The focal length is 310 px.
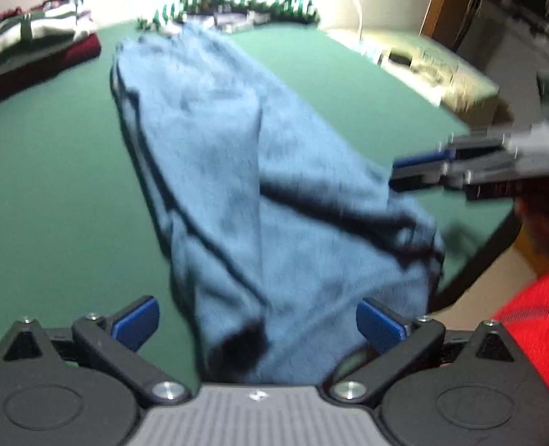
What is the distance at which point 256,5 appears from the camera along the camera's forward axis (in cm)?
52.2

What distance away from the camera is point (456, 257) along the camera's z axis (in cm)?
26.5

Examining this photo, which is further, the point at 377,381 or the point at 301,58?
the point at 301,58

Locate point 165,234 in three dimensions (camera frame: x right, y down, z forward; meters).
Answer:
(-0.085, 0.009, 0.232)

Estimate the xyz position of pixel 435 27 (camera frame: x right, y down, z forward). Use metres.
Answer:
(0.782, -0.934, 1.120)

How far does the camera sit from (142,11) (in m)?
0.569

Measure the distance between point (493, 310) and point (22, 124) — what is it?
5.295 feet

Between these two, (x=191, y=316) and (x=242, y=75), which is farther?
(x=242, y=75)

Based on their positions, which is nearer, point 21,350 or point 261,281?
point 21,350

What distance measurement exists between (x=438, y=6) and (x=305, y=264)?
150.8cm

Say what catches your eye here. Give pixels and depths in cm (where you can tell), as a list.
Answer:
- blue knit sweater [252,181]: 25.8 cm
- green table [23,198]: 24.5 cm
- red garment [543,343]

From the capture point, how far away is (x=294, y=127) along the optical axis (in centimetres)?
30.8

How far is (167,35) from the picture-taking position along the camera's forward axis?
49.1 cm

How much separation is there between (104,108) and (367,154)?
333mm

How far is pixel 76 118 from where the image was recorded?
326 millimetres

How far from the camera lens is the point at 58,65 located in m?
0.387

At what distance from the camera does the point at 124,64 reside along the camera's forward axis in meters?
0.367

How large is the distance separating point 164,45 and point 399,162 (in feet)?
1.317
